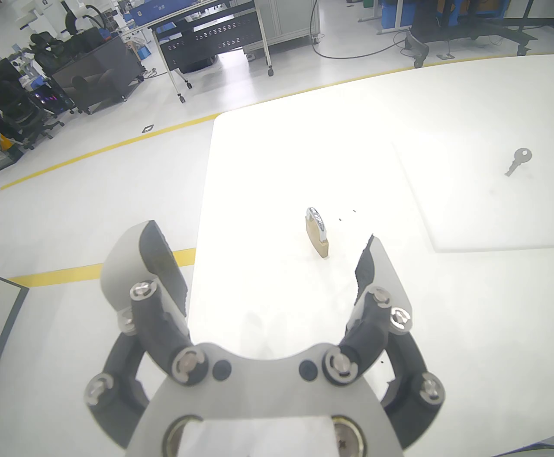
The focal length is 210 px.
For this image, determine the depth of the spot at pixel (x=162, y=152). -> about 184.3 centimeters
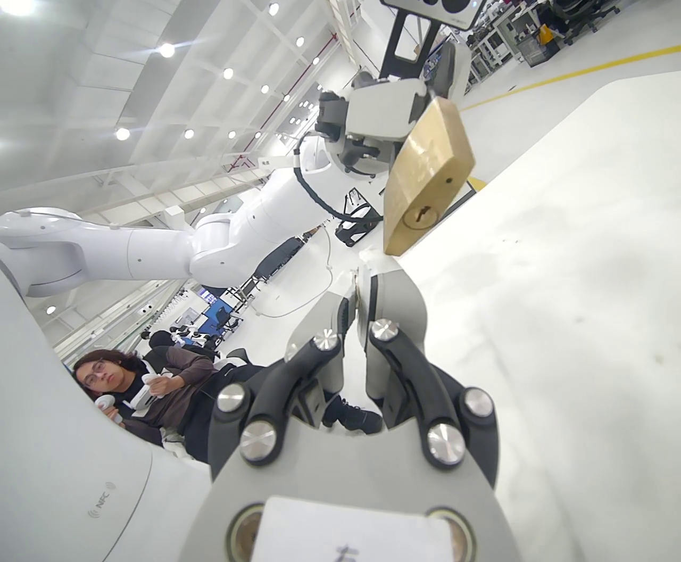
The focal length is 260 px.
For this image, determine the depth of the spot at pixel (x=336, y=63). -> about 582.5 centimeters
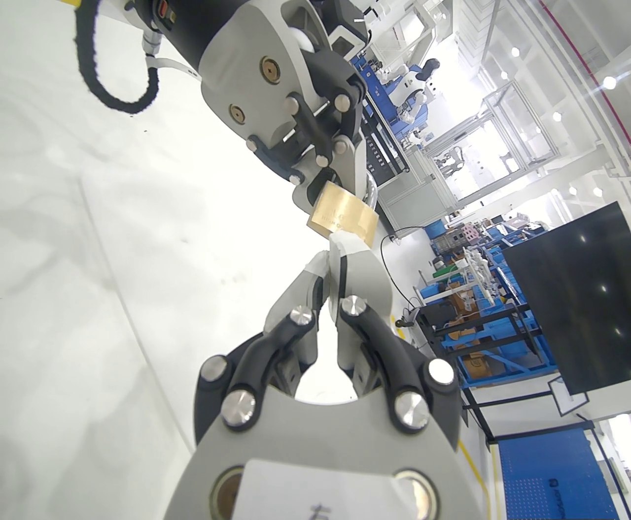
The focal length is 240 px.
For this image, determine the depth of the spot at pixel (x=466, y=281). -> about 314.4 centimeters
